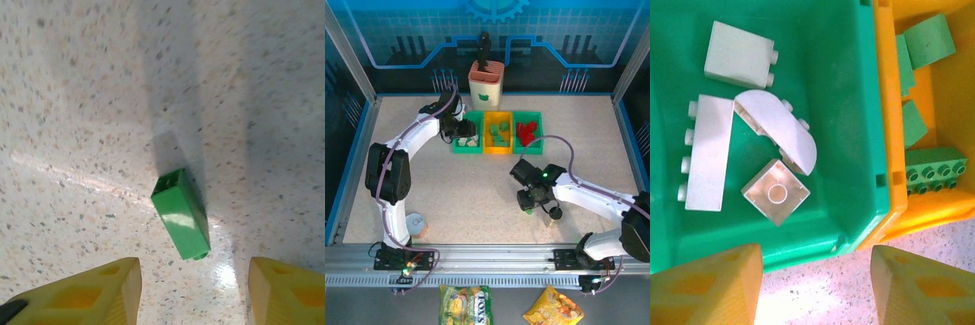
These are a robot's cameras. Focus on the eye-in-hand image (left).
fingers to the green lego at x=181, y=214 forward along the gripper's pointing direction - 4.1cm
the green lego at x=181, y=214 lateral position vs fingertips - Left: 0.6cm
